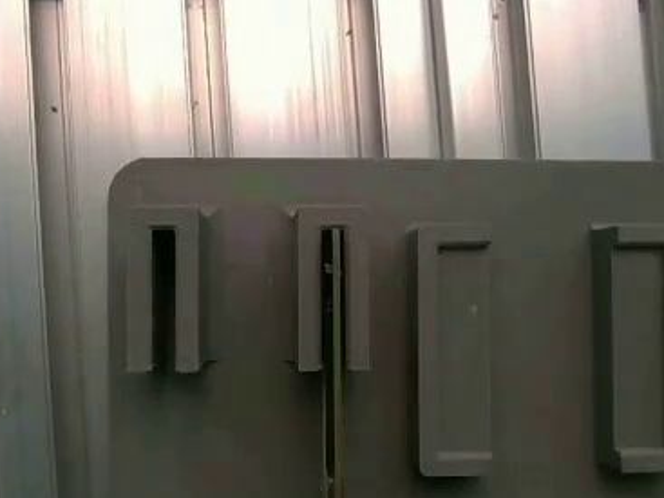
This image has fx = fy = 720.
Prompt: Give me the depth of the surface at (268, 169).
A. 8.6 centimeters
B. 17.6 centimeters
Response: B.

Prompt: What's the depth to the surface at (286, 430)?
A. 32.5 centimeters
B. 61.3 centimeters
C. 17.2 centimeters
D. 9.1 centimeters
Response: C.

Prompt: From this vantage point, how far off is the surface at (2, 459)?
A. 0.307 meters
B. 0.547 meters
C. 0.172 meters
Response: C.

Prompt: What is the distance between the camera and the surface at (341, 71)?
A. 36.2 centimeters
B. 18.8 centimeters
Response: B.

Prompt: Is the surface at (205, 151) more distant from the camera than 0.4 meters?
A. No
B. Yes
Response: A.

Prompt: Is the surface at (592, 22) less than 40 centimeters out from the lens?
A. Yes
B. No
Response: A.

